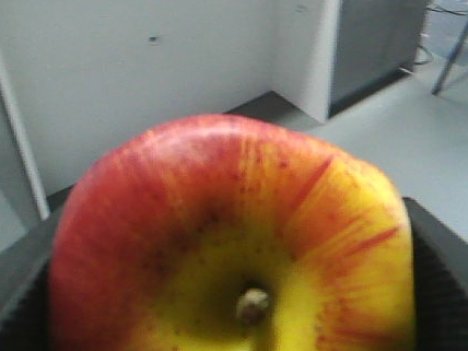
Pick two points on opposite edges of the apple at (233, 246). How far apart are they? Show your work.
Actual size ≈ 6.2 cm
Edges: (54, 246), (411, 246)
Size in pixels = 411 − 54 = 357 px
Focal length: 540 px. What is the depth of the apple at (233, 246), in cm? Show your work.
Depth = focal length × actual size / size in pixels = 540 × 6.2 / 357 = 9.4 cm
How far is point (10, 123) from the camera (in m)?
1.303
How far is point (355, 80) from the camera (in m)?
2.262
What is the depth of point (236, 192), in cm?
9.3
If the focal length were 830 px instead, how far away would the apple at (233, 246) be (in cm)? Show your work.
Depth = focal length × actual size / size in pixels = 830 × 6.2 / 357 = 14.4 cm
